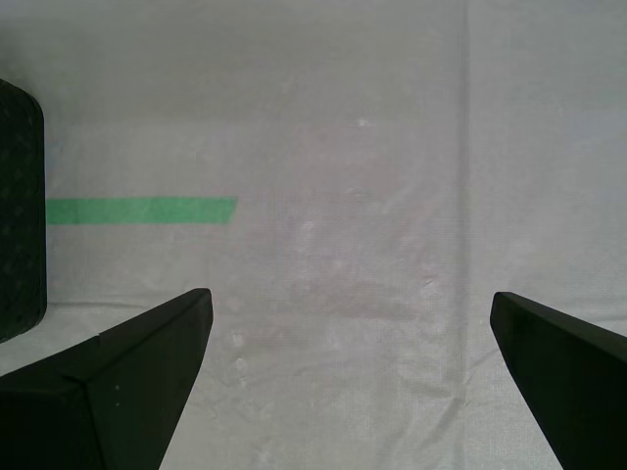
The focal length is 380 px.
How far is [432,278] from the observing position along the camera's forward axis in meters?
0.271

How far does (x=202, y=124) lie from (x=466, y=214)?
19.9cm

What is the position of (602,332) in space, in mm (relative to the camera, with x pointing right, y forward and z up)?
(59, 78, -20)

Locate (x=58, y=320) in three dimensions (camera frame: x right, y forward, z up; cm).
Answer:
(-19.5, 27.8, -6.3)

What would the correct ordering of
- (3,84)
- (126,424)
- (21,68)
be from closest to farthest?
(126,424) → (3,84) → (21,68)

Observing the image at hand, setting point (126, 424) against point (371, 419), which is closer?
point (126, 424)

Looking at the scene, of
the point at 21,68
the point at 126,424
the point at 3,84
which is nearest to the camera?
the point at 126,424

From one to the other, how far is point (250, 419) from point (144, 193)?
7.24 inches

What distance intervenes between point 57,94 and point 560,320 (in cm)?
32.9

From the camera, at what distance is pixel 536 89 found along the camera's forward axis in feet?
0.858

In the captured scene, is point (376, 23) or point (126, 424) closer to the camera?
point (126, 424)

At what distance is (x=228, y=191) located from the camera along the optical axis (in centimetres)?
27.0

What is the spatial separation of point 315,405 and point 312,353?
40 millimetres

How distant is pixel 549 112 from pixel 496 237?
9.5cm

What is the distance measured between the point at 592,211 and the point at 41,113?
1.313 feet

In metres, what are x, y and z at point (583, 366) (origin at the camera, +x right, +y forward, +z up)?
(0.052, 0.074, -0.026)

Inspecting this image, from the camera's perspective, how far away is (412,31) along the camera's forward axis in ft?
0.858

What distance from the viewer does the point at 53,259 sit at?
276mm

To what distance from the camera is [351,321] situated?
27.4 cm

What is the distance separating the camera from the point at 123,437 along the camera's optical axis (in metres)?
0.067

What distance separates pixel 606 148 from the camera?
26.3 centimetres

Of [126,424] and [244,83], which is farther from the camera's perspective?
[244,83]

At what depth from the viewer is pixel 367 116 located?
26.5 centimetres
